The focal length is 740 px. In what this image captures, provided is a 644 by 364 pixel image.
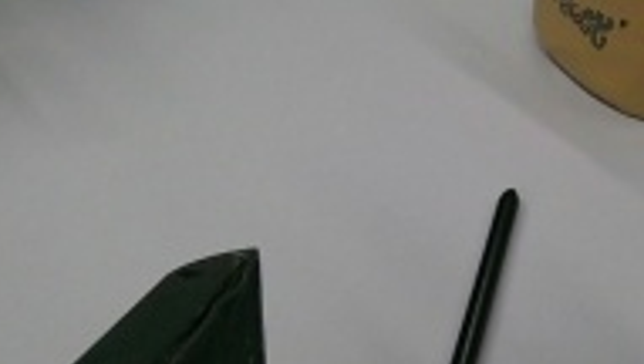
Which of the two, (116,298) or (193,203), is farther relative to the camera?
(193,203)

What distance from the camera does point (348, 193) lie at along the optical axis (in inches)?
10.16

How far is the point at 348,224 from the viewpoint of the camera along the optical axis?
248 millimetres

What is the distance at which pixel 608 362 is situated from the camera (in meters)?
0.196

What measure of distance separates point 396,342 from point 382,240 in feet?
0.130

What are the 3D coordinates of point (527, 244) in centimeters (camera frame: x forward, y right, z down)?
(23.0, 6.7, 2.0)

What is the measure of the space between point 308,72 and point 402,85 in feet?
0.132

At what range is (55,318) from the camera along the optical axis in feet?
0.785

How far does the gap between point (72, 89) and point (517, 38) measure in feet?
0.606

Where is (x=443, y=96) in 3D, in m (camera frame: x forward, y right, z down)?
(0.288, 0.048, -0.034)

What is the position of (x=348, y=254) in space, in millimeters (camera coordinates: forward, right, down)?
(239, 9, 24)

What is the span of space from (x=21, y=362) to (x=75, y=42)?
0.164 metres

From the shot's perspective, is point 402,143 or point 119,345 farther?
point 402,143

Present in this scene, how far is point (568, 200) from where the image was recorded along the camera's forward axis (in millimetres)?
241

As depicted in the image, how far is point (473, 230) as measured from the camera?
0.782 feet

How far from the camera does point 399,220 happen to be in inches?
9.70

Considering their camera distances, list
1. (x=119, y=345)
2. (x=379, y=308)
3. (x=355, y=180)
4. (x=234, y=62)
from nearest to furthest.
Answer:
(x=119, y=345) < (x=379, y=308) < (x=355, y=180) < (x=234, y=62)

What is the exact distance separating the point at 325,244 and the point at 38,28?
191mm

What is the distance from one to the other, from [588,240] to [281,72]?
0.146m

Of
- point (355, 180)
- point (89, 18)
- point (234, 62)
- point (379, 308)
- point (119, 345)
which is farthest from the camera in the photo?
point (89, 18)

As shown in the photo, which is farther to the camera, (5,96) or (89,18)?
(89,18)

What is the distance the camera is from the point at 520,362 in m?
0.201

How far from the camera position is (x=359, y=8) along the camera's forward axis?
33.7 centimetres
